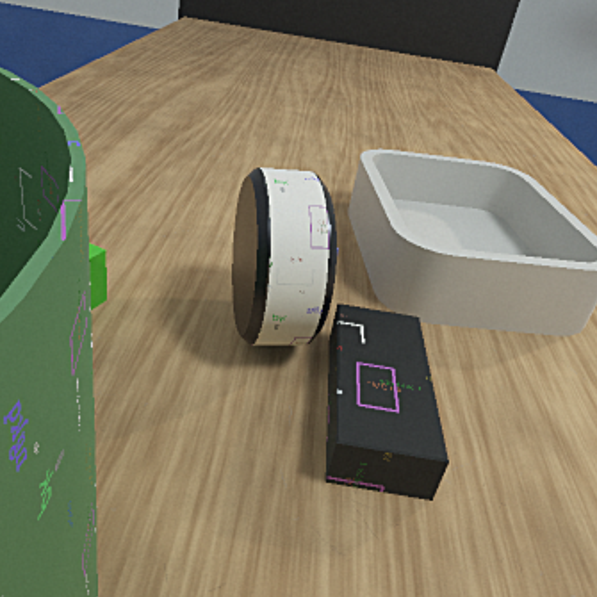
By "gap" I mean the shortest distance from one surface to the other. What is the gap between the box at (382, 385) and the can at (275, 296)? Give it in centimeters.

0.8

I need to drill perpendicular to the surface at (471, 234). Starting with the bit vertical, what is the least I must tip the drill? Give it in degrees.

0

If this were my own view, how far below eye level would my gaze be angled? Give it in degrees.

33

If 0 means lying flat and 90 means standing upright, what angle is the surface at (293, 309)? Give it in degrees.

88

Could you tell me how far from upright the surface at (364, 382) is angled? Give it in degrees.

90

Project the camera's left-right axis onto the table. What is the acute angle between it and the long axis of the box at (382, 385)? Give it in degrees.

86

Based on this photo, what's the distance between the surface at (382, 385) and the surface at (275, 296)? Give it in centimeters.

5.8

